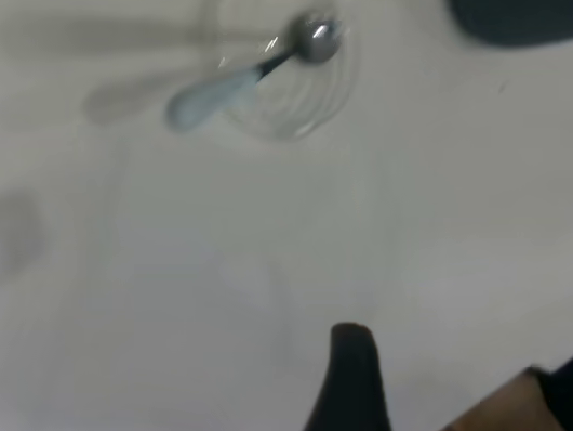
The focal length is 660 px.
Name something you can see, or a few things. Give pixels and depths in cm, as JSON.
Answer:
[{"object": "lid", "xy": [292, 101], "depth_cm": 34.9}]

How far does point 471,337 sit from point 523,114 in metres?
0.18

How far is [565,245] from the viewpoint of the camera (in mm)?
616

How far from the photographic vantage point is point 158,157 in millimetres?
292

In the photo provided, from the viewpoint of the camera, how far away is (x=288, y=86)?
34.5cm

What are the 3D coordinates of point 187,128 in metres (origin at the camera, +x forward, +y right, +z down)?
(0.303, -0.045, -0.040)

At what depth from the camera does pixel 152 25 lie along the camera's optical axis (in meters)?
0.29

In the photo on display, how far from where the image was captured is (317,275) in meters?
0.37

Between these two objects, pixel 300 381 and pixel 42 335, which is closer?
pixel 42 335

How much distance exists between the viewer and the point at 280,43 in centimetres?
33.9

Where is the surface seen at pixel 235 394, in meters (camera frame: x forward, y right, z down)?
(0.336, -0.026, 0.091)

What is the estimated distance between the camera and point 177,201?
0.30m

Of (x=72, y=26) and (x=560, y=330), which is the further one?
(x=560, y=330)

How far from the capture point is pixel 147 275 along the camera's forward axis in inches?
11.52

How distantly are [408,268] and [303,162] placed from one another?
0.406 feet

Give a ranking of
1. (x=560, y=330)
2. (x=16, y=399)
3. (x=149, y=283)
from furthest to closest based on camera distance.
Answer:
1. (x=560, y=330)
2. (x=149, y=283)
3. (x=16, y=399)

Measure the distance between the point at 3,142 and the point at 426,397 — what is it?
1.110 feet

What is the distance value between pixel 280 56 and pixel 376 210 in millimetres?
122
